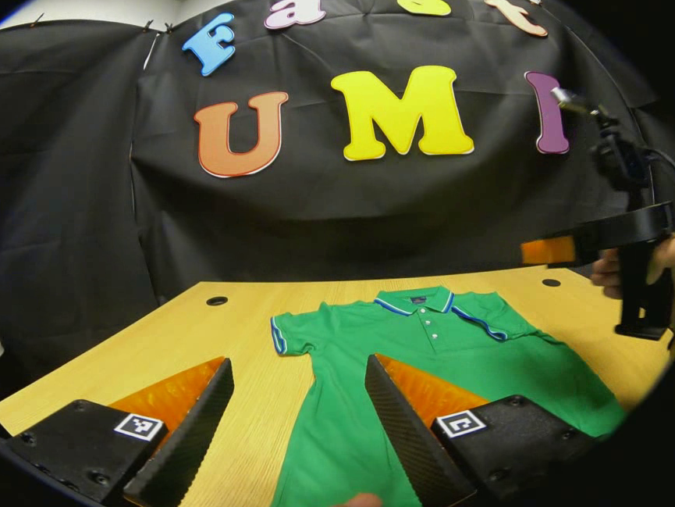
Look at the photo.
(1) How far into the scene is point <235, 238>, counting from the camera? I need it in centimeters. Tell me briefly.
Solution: 66.6 cm from the camera.
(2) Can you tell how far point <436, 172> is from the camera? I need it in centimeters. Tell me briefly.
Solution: Its depth is about 57.1 cm.
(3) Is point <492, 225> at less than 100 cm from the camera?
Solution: Yes
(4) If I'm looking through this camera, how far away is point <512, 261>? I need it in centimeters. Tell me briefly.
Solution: Its depth is about 63.7 cm.
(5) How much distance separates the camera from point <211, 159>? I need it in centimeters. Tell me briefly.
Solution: 59.4 cm or so.
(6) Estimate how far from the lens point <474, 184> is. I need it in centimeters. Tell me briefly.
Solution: Depth: 57.3 cm.
